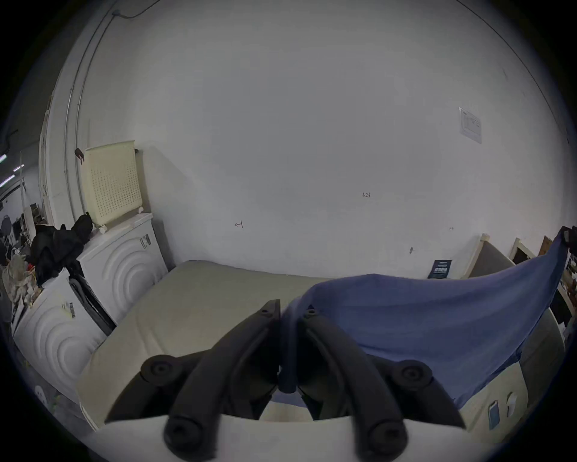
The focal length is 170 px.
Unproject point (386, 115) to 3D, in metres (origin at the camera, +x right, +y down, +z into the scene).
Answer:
(0.441, -0.525, 0.568)

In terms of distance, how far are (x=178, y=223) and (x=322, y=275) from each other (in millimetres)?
968

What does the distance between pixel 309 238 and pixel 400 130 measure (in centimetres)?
70.8

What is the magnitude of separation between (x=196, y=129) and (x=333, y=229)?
90.1 centimetres

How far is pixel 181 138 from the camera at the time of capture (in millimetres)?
743

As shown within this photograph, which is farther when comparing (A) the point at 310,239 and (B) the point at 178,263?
(B) the point at 178,263

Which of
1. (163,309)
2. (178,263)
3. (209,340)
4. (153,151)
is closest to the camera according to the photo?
(209,340)

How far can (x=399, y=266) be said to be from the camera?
33.84 inches

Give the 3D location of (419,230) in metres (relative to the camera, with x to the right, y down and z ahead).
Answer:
(0.711, -0.009, 0.758)

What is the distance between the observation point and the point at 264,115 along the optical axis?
65.7 cm

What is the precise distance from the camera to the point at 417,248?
2.627ft

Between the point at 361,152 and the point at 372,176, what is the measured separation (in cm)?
12.1

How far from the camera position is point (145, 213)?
0.94 meters

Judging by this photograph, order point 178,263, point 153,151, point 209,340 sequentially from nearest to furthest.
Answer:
point 209,340
point 153,151
point 178,263

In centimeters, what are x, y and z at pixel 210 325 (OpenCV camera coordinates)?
(-32.6, 38.8, 59.0)

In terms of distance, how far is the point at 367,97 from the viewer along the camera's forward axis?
549 millimetres

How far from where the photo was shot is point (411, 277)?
2.878ft

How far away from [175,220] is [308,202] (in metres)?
0.87

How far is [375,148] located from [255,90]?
61.1cm

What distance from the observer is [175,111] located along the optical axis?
671 mm

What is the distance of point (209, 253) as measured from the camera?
3.353 feet

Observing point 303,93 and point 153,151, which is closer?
point 303,93

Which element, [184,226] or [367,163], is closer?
[367,163]
